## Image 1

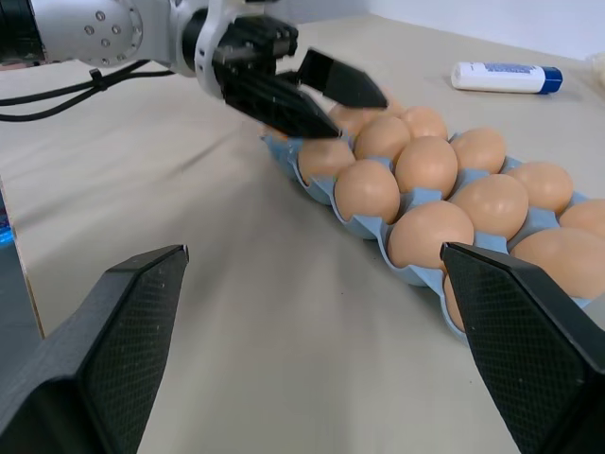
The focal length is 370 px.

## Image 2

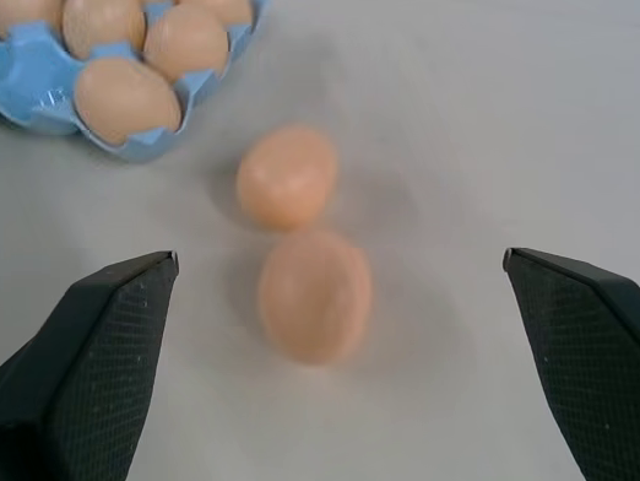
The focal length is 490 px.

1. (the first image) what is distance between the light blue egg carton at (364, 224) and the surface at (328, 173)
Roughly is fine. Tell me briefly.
Roughly 6 cm in a straight line.
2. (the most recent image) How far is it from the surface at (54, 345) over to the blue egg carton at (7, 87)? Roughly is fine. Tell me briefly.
Close to 25 cm.
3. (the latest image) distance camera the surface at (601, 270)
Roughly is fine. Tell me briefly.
The surface at (601, 270) sits about 8 cm away.
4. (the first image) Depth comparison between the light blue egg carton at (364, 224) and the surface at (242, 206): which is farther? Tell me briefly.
The farther one is the surface at (242, 206).
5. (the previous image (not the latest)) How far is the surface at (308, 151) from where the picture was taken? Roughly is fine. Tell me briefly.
Roughly 27 cm from the viewpoint.
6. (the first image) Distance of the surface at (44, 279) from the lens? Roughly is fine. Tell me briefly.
Looks like 24 cm.
